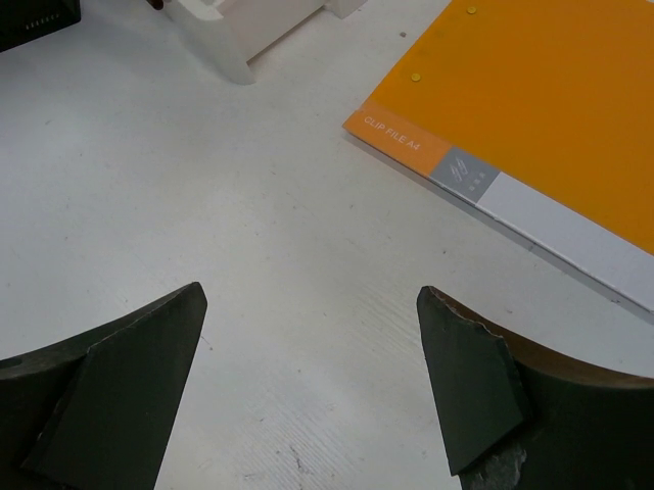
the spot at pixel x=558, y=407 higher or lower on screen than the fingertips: Lower.
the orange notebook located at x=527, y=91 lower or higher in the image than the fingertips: Higher.
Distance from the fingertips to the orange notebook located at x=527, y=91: 28 centimeters.
